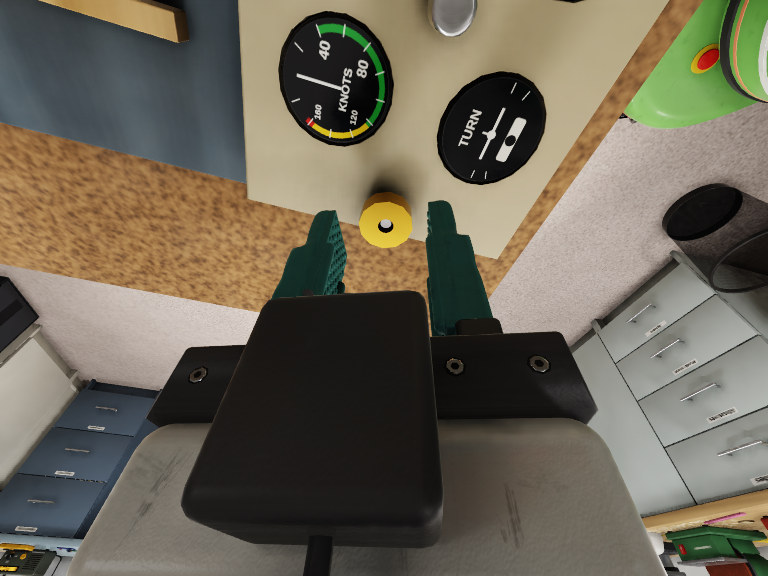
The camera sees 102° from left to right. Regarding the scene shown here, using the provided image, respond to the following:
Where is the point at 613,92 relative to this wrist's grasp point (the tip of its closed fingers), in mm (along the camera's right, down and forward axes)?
(132, -84, 23)

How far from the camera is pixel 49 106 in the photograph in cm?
18.6

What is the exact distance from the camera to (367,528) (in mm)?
35

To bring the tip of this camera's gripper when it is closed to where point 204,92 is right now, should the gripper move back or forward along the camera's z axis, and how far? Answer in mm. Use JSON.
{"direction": "forward", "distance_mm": 22}

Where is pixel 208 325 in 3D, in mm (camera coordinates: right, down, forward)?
(-944, 202, 1666)

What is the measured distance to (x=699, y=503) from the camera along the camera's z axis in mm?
975

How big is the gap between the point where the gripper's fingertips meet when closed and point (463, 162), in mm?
55

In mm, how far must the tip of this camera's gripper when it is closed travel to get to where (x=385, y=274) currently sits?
127

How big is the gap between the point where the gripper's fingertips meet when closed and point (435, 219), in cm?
3.2

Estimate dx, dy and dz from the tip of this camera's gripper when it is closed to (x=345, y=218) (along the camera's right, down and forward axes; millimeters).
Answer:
(-24, -13, 32)

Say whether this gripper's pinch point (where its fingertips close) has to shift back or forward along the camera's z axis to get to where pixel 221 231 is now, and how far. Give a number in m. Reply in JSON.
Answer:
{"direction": "forward", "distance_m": 0.099}

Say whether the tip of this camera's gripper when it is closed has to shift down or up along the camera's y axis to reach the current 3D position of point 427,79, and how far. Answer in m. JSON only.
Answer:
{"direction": "up", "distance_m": 0.063}

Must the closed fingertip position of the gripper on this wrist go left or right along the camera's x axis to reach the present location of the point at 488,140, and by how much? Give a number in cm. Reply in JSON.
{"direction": "right", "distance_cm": 5.1}

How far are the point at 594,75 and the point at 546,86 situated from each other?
0.064 ft

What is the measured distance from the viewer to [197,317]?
63.86 inches

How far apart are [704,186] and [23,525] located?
331.8cm

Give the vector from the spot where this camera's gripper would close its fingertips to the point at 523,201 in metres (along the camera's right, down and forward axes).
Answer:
(0.079, -0.020, 0.020)

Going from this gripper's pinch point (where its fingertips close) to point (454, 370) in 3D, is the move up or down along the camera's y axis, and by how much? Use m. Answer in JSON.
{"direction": "down", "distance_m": 0.047}

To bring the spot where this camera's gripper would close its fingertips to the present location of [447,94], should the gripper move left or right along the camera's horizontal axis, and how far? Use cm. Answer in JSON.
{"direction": "right", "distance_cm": 2.9}

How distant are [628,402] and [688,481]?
0.297m
